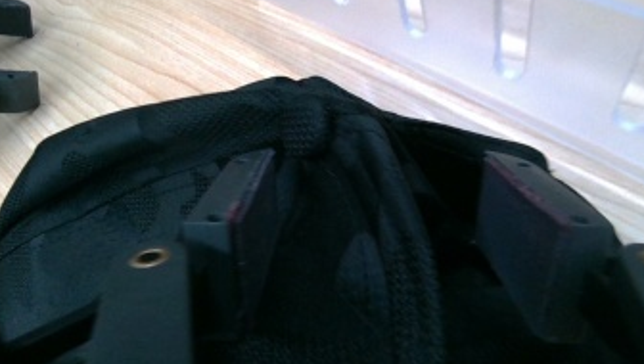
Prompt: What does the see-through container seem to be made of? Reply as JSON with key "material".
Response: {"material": "plastic"}

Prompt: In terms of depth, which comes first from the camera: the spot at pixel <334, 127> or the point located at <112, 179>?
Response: spot at pixel <334, 127>

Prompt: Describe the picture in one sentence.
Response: Dark gripper fingers are over a piece of black, partly mesh-textured fabric on a light wood-grain surface, with a clear plastic container behind it.

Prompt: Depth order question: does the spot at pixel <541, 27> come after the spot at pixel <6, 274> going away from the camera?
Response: no

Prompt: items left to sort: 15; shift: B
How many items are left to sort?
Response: 15 items

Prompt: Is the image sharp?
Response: No, it's somewhat blurry.

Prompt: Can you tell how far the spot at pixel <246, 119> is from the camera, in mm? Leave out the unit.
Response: 108

